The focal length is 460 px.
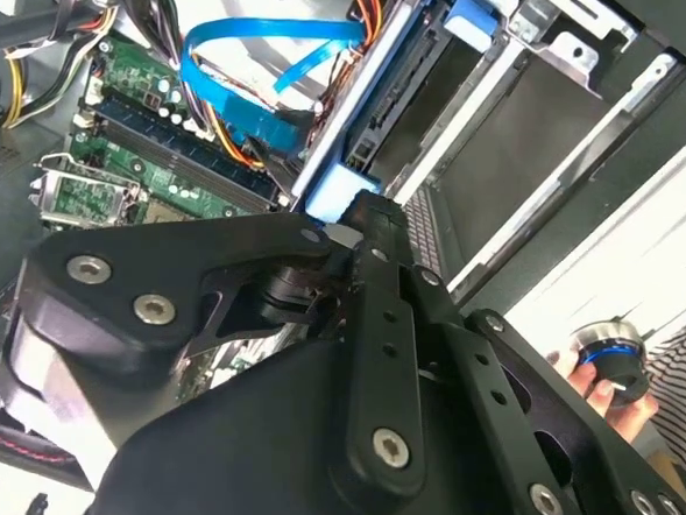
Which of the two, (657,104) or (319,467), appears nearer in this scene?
(319,467)

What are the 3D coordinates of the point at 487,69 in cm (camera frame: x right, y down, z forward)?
(5.2, -6.8, 16.4)

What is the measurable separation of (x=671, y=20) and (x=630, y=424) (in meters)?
0.407

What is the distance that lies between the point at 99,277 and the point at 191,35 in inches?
4.64

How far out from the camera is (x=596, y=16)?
0.139 meters

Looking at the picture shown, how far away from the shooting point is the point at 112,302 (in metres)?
0.068

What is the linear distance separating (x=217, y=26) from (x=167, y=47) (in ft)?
0.273

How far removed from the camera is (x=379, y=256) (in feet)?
0.389

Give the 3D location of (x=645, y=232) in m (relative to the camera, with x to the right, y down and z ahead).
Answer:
(0.246, -0.020, 0.371)

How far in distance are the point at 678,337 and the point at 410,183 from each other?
0.630 m

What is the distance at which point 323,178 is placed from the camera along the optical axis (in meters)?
0.193

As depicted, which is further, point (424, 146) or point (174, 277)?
point (424, 146)

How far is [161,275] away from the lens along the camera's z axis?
0.256 feet

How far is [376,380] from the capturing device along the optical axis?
2.89 inches

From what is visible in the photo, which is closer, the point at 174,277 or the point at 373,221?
the point at 174,277

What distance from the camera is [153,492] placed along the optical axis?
53 millimetres

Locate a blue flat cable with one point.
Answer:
(264, 29)

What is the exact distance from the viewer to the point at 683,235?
371 mm
